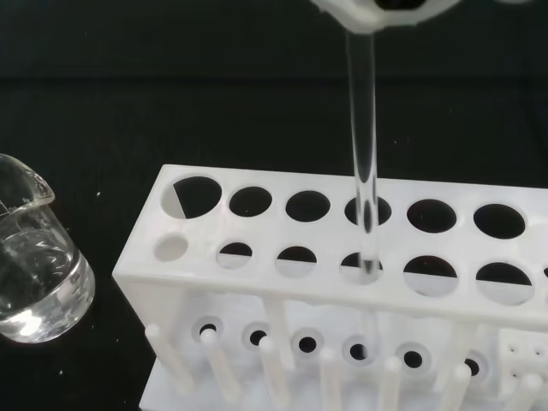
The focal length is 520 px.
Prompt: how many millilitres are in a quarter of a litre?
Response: a quarter of a litre is 250 millilitres.

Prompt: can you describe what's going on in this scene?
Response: a white plastic test tube rack sits on a black surface, with a clear glass rod or tube pointing down into it from the gripper at the top. on the left there's a glass beaker with some clear liquid in it, partly cut off by the edge of the photo.

Prompt: Please tell me the depth of the point at (534, 101) as seen from the camera. I need it in centimeters.
Response: about 40.8 centimetres

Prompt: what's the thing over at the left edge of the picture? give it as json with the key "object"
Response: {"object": "glass beaker"}

Prompt: In the actual world, the rack near (282, 287) is how far from the point at (60, 335)? I need it in centimeters.
Response: about 17.2 centimetres

Prompt: Depth estimate for the point at (526, 29), please. I need it in centimeters.
Response: about 46.9 centimetres

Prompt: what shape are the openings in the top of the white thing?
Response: round, like circles

Prompt: I want to know how far the rack near (282, 287) is from the camera. I need it in centimeters.
Response: about 22.0 centimetres

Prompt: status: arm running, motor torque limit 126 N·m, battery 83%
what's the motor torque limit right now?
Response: 126 N·m

